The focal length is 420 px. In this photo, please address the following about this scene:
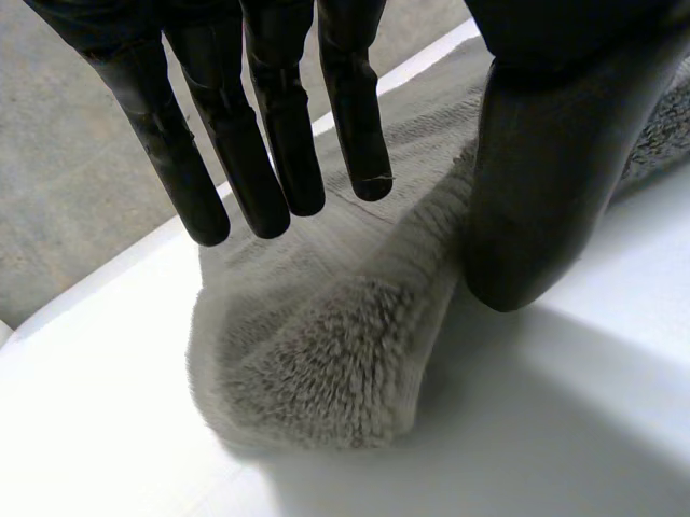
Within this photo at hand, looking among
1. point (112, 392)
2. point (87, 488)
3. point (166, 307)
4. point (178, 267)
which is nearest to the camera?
point (87, 488)

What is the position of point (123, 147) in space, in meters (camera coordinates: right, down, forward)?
(-0.297, -0.154, 0.562)

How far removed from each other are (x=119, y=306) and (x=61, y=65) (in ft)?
1.086

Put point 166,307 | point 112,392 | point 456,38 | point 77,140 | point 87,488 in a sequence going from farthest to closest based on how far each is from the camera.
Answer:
point 456,38, point 77,140, point 166,307, point 112,392, point 87,488

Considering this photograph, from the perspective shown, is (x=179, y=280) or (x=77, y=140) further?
(x=77, y=140)

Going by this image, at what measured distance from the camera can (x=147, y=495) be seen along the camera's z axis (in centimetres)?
19.9

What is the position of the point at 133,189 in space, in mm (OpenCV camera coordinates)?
(-293, -101, 579)

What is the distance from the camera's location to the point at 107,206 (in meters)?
0.573

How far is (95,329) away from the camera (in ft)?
1.246

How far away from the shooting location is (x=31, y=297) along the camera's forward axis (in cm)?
56.6

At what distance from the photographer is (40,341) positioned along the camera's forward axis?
433 millimetres

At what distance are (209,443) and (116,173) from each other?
0.478 metres

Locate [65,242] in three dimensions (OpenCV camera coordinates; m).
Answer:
(-0.378, -0.026, 0.565)

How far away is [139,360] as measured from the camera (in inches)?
11.57

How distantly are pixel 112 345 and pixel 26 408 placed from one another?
71 mm

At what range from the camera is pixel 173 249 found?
1.578 feet

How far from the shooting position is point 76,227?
56.5 centimetres

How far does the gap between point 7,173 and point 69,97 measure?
0.402ft

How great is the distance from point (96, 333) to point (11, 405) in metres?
0.078

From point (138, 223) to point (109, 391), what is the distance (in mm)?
369

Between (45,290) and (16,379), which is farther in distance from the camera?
(45,290)

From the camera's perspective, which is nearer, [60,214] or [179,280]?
[179,280]

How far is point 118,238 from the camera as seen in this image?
58.7cm
